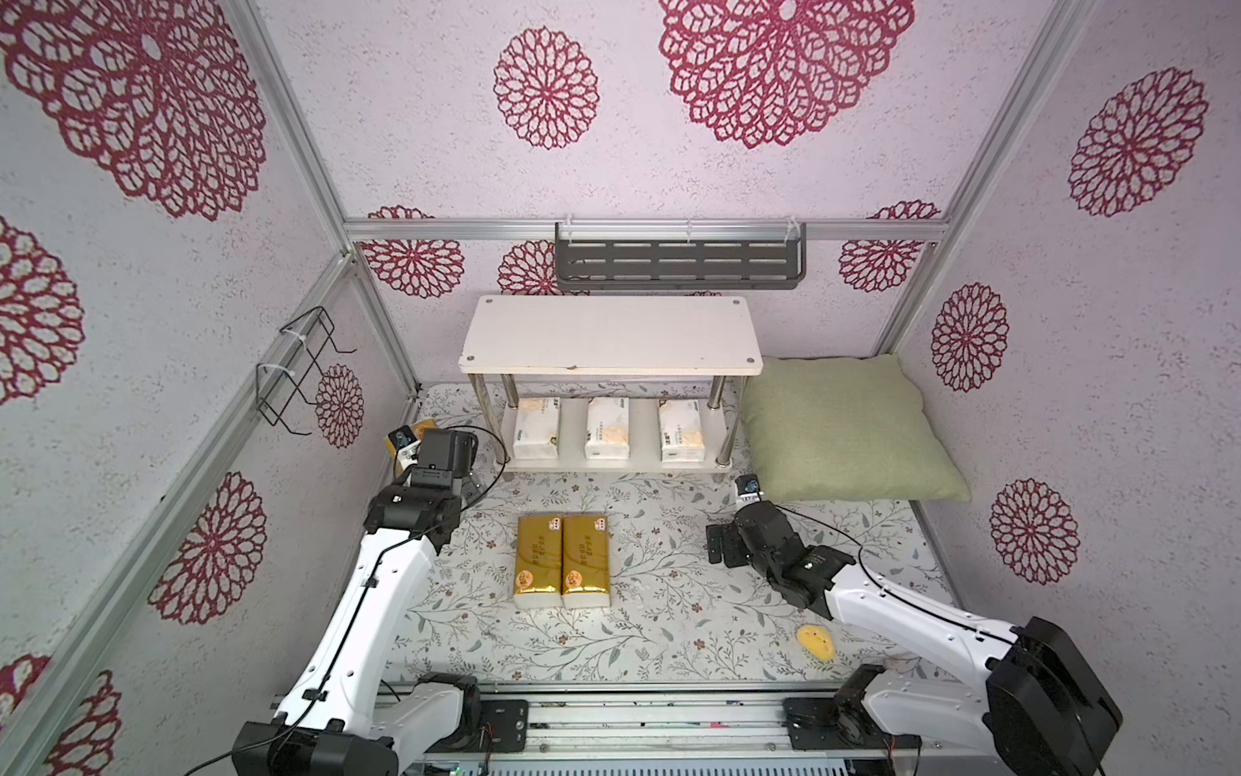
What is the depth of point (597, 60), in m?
0.754
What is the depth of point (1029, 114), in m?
0.783
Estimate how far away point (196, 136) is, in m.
0.637
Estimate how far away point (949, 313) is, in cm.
99.0
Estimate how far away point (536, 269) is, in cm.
103.6
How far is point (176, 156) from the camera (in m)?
0.609
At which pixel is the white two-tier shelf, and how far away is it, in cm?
(582, 384), 124.9 cm
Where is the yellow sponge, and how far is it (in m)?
(818, 640), 0.820 m
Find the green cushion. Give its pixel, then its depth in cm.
(821, 429), 98.2 cm
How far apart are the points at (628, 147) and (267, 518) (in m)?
0.871
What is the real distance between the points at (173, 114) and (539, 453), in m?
0.710
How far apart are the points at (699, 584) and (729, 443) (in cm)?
27.6
